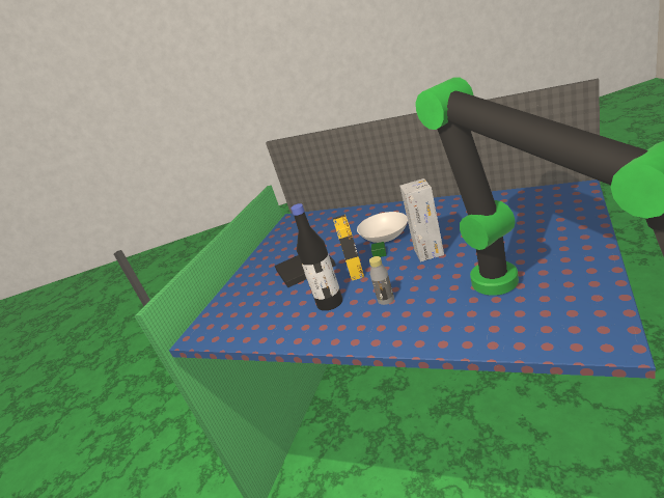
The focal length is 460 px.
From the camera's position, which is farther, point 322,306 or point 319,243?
point 322,306

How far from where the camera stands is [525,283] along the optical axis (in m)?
1.130

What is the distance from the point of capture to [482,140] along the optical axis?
1582 mm

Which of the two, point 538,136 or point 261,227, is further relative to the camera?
point 261,227

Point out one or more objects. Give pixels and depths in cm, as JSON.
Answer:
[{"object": "bowl", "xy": [383, 226], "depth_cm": 157.9}, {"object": "box", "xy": [349, 247], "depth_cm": 130.6}, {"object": "bottle", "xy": [381, 281], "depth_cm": 117.9}]

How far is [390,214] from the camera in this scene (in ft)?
5.171

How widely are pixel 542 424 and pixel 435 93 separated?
132.1cm

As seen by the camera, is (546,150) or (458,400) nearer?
(546,150)

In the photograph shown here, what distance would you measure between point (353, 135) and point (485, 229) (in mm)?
834

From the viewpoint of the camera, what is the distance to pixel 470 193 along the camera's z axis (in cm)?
104.1

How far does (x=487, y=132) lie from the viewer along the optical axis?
35.40 inches

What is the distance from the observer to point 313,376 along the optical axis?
7.011 feet

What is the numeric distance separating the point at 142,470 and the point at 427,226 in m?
1.670

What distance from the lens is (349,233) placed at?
4.222ft

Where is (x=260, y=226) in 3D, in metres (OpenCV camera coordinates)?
(-0.279, -0.087, 1.818)

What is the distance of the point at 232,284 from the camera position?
1540 mm

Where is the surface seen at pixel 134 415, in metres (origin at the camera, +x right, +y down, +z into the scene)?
(-1.002, 0.844, 2.352)

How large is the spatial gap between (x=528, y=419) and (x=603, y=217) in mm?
842
